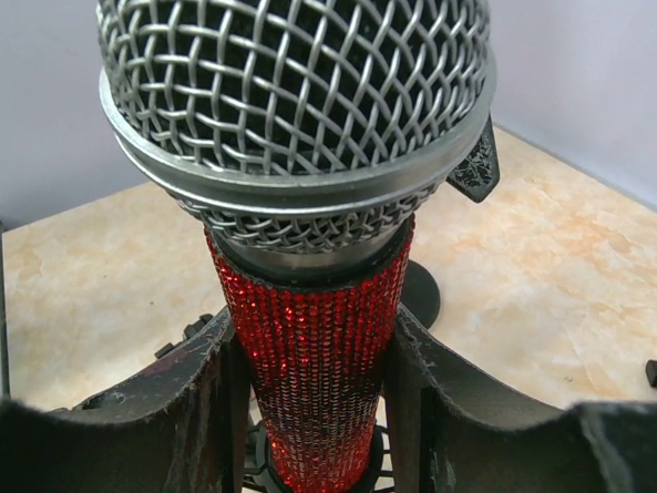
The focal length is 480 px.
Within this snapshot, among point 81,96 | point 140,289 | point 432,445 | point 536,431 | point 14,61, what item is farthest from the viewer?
point 81,96

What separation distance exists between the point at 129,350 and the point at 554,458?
0.495 metres

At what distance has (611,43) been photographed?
1.849ft

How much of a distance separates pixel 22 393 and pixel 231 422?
1.484 feet

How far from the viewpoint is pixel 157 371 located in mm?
90

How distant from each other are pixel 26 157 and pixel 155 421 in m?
0.724

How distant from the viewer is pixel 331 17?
5.2cm

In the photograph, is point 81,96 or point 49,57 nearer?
point 49,57

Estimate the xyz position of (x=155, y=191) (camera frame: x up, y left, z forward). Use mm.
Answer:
(79, 247, 686)

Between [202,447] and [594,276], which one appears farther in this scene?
[594,276]

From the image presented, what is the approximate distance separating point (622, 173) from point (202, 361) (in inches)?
26.53

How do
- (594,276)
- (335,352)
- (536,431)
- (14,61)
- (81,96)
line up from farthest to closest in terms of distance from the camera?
1. (81,96)
2. (14,61)
3. (594,276)
4. (335,352)
5. (536,431)

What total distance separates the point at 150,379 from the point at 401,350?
0.051m

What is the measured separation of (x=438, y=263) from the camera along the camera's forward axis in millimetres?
530

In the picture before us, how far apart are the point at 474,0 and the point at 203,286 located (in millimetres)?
504

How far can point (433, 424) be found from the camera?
71 millimetres

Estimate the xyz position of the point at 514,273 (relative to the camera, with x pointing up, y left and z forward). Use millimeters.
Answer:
(-28, -199, 508)

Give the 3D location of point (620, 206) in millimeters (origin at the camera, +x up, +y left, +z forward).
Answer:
(48, -356, 574)

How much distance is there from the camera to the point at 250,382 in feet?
0.393

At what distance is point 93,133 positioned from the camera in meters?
0.680

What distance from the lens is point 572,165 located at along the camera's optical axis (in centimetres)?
67.6

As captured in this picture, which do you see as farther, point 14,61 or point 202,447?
point 14,61

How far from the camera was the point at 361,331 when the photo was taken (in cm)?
9.9
